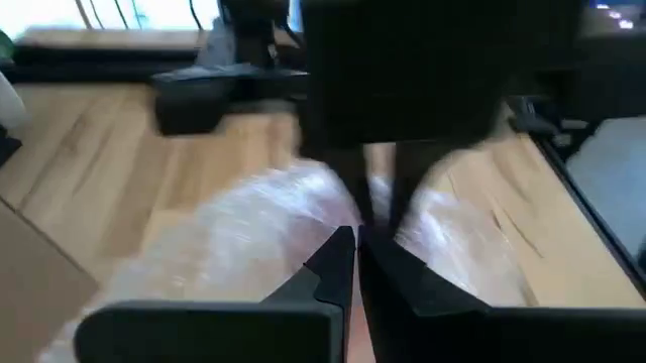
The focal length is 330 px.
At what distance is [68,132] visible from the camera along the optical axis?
14.95 inches

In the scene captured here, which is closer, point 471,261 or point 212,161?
point 471,261

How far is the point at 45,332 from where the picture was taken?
21.2cm

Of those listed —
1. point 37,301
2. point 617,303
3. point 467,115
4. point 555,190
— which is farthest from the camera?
point 555,190

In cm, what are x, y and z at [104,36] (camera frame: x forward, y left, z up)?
(50.2, 34.4, 23.1)

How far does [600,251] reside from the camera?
0.305 m

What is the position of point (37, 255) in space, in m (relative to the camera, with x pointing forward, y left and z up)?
(0.201, 0.179, -0.044)

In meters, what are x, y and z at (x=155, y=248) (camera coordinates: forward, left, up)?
(0.290, 0.151, -0.057)

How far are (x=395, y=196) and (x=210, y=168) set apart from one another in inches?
10.18

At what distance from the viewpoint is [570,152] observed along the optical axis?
0.550 meters

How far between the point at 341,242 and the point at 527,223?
0.306m

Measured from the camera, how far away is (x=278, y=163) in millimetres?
362

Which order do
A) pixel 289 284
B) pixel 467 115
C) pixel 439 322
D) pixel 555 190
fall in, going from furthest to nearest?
pixel 555 190, pixel 467 115, pixel 289 284, pixel 439 322

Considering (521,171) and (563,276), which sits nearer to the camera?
(563,276)

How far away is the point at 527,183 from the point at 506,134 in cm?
8.0

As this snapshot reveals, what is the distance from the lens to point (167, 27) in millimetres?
520

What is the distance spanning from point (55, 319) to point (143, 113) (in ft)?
0.875

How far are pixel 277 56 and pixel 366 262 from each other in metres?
0.429

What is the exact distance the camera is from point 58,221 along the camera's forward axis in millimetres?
304

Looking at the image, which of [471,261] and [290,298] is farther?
[471,261]

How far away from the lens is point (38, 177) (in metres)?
0.336

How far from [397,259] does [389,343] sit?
0.73 inches

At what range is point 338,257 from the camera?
0.080 m
